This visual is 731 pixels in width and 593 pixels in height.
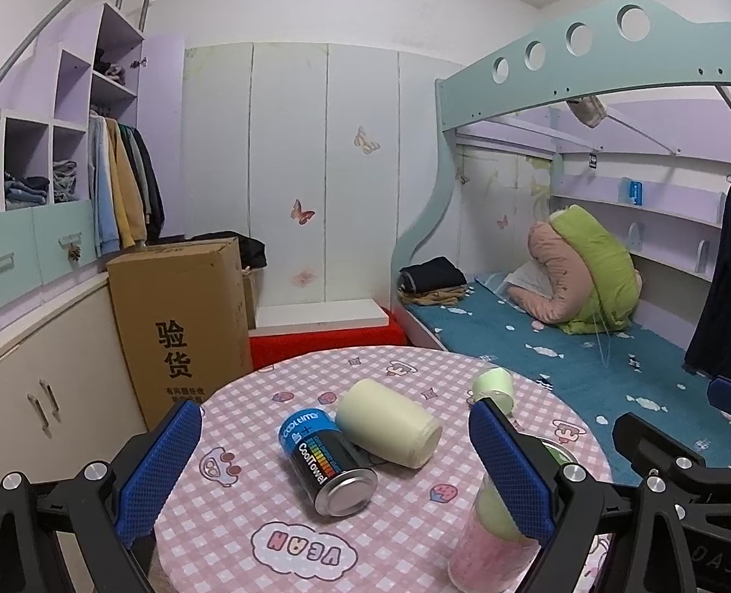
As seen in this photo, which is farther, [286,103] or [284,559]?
[286,103]

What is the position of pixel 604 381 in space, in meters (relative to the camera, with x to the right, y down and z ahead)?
(0.860, 0.290, 0.967)

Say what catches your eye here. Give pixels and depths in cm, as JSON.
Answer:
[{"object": "cardboard box", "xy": [180, 331], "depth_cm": 101.4}, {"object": "blue-and-black can", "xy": [325, 471], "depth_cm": 26.8}, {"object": "cream tumbler", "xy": [388, 429], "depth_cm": 33.4}]

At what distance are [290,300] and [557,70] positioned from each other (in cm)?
165.4

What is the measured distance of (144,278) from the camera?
3.046ft

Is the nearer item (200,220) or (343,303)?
(200,220)

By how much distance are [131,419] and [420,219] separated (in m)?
1.697

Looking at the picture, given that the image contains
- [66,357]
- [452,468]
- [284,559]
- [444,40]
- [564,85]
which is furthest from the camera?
[444,40]

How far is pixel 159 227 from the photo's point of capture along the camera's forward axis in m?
1.376

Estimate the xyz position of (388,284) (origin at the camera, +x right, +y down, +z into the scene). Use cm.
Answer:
(12.9, -6.6, 192.8)

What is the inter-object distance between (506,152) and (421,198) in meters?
0.657

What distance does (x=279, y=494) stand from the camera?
301 mm

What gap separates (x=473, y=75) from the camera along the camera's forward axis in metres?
1.275

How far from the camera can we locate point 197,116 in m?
1.403

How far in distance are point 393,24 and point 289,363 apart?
1.936m

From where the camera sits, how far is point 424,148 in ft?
5.709

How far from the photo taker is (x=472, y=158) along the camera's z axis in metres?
1.809

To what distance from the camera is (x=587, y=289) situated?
130.8cm
